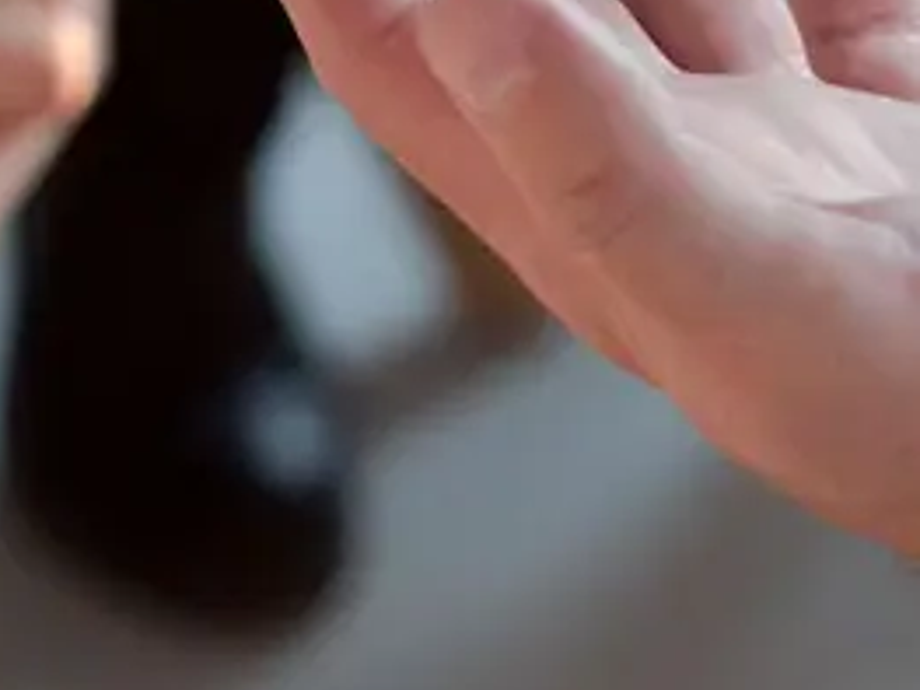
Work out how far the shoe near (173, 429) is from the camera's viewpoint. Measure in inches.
52.4 in

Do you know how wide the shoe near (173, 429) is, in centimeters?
10.8 cm

